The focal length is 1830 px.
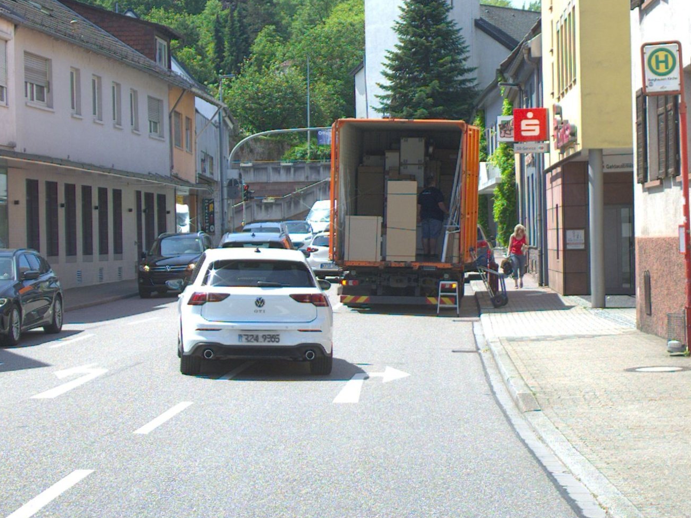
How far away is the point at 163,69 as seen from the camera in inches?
2273

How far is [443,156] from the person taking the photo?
1655 inches

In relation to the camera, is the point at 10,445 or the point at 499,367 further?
the point at 499,367

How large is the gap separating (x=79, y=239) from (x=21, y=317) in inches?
866

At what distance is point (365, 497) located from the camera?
11110 mm

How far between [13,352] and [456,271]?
13504 mm

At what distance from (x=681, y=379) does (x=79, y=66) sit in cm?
3390

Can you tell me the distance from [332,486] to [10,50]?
3306cm

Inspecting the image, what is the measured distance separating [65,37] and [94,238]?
6217 mm

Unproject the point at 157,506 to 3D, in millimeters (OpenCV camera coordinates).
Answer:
(-1085, 1423, 10531)

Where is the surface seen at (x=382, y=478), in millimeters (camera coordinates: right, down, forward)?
(245, 1443, 12089)

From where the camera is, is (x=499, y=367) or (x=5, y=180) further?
(x=5, y=180)

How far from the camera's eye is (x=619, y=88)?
1396 inches

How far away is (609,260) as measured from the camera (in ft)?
136

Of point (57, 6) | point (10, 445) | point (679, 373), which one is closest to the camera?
point (10, 445)

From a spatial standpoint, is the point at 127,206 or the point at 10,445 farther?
the point at 127,206

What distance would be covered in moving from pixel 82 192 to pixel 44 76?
478 cm

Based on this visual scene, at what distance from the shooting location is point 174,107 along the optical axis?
207 feet

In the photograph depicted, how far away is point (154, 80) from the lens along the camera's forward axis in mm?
59333

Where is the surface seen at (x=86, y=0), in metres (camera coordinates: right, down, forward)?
(-9.33, -9.25, 65.48)

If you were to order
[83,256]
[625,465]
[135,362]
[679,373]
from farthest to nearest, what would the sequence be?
[83,256] > [135,362] > [679,373] > [625,465]

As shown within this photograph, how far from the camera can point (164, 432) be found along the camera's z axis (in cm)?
1482

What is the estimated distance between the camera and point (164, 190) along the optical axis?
60244 mm
